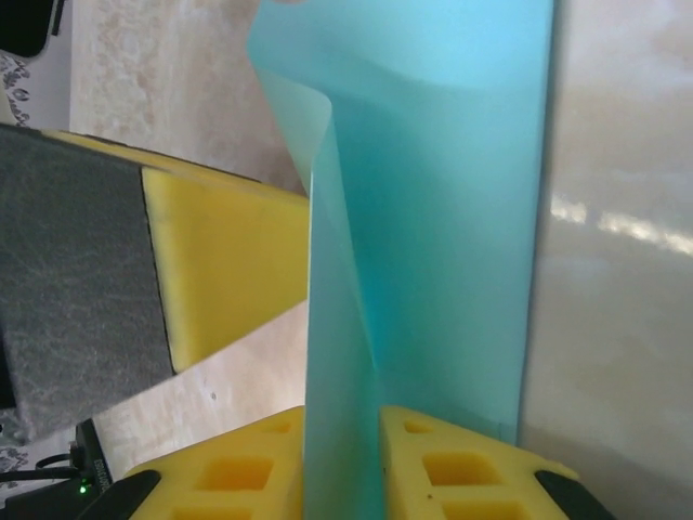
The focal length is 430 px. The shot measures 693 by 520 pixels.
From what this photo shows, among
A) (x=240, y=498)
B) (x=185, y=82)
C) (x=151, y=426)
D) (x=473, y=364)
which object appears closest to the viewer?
(x=240, y=498)

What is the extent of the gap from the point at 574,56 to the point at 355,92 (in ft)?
0.172

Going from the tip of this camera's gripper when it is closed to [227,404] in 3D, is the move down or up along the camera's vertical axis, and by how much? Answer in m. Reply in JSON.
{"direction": "down", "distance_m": 0.021}

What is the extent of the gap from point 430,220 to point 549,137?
0.093 ft

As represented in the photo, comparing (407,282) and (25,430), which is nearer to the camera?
(25,430)

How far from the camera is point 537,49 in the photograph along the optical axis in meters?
0.075

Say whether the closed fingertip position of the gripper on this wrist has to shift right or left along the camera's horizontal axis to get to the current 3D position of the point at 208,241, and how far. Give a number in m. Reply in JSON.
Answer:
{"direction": "left", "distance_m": 0.024}

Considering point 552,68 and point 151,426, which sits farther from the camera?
point 151,426

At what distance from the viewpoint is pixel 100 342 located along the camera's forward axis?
0.065m

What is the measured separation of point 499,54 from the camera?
8.0 cm

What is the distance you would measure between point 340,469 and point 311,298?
0.035 meters

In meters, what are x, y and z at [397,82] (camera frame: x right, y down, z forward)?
(0.012, -0.042, 0.098)

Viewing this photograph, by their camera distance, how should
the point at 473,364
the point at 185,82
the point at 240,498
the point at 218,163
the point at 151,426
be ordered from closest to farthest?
the point at 240,498 → the point at 473,364 → the point at 218,163 → the point at 185,82 → the point at 151,426

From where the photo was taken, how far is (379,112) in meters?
0.102

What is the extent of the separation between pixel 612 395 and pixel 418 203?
5.2 cm

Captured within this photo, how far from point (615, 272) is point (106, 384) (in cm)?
8.2

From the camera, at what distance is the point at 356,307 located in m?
0.090

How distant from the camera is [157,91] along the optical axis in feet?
0.757

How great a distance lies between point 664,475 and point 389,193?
7.2 centimetres

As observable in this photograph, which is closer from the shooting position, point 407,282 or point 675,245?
point 675,245

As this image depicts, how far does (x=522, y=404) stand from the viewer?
3.10 inches

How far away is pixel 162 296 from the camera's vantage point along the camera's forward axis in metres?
0.067

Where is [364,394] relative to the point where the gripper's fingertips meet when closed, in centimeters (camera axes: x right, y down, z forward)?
(0.3, -0.7, 0.0)

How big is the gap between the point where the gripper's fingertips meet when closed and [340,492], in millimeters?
14

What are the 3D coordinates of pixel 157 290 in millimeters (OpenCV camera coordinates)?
(-30, 4, 67)

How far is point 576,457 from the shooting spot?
7.2cm

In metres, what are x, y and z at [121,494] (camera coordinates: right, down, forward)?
(-0.031, 0.032, 0.059)
